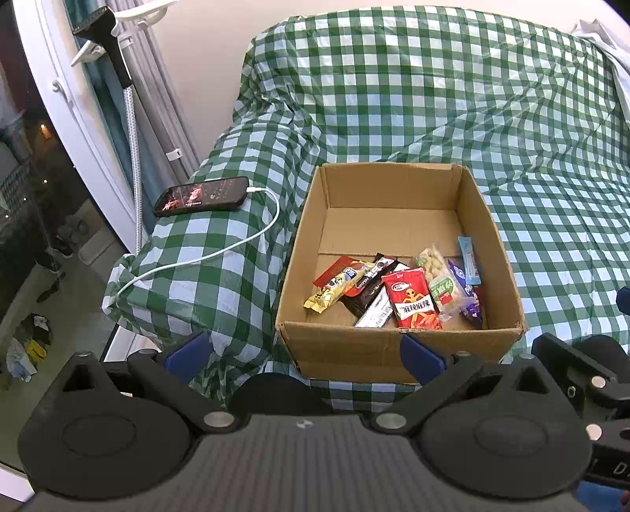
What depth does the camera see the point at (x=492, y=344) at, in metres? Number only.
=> 0.261
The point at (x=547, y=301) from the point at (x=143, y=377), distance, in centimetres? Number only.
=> 54.3
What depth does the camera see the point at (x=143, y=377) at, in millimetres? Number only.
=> 74
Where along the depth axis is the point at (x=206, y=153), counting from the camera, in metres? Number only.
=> 1.072
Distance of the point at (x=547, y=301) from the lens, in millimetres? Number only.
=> 367
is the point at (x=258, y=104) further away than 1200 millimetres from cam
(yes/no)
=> No.
